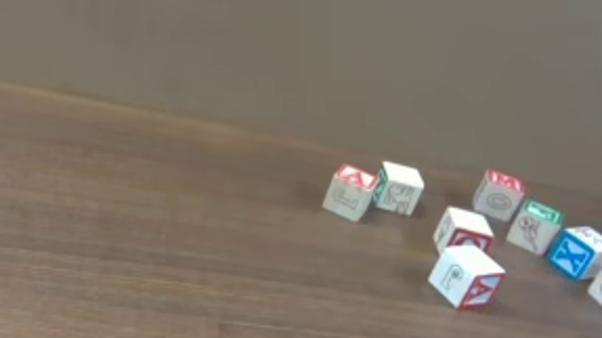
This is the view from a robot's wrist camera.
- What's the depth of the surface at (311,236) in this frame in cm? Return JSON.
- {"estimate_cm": 50.4}
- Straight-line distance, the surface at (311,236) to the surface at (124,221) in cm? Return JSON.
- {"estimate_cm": 13.8}
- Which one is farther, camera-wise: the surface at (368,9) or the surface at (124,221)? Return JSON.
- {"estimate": "surface at (368,9)"}
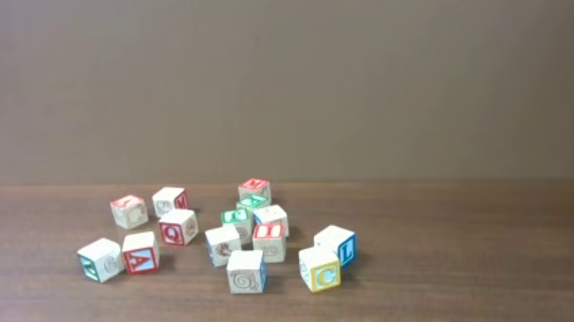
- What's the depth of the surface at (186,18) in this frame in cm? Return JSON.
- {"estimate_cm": 58.8}
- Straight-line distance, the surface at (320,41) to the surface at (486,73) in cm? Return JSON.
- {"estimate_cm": 21.7}
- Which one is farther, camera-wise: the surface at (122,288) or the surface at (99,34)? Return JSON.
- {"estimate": "surface at (99,34)"}
